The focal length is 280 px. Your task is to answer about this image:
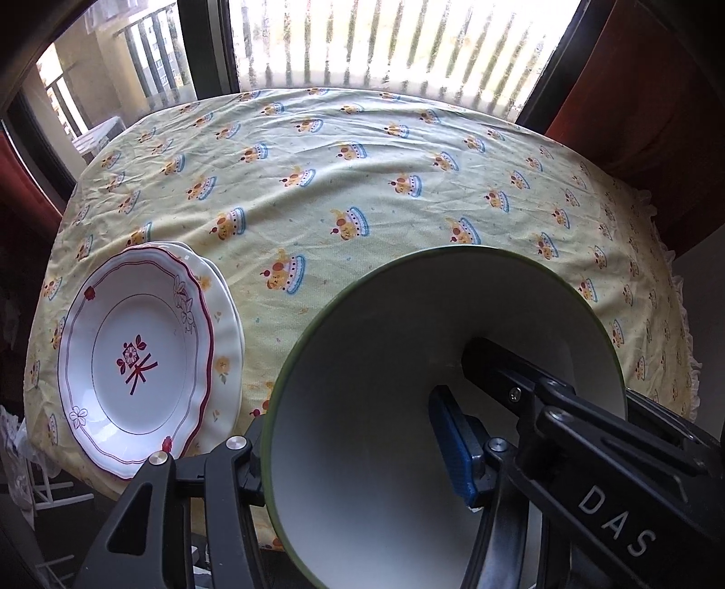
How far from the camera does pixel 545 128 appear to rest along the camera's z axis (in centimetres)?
46.8

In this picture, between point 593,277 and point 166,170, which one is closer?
point 166,170

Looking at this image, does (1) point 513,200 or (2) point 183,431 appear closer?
(2) point 183,431

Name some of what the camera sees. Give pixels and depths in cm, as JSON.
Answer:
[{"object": "table", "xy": [362, 190], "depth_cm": 27.0}]

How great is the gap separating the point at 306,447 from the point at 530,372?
0.079m

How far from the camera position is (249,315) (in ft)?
0.703

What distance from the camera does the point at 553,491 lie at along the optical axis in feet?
0.129

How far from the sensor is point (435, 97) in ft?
1.661

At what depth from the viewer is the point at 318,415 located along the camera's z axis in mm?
84

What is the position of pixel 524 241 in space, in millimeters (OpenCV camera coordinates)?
(186, -88, 279)

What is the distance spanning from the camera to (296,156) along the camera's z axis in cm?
27.8

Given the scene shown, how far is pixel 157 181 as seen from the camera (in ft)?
0.823

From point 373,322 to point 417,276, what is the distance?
21 mm

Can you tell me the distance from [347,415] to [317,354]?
31mm

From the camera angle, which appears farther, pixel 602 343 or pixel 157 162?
pixel 157 162

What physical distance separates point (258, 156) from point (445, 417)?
328 mm

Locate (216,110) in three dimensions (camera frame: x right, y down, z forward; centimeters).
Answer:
(-23.7, -32.9, 30.6)

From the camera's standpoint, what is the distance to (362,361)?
95 millimetres
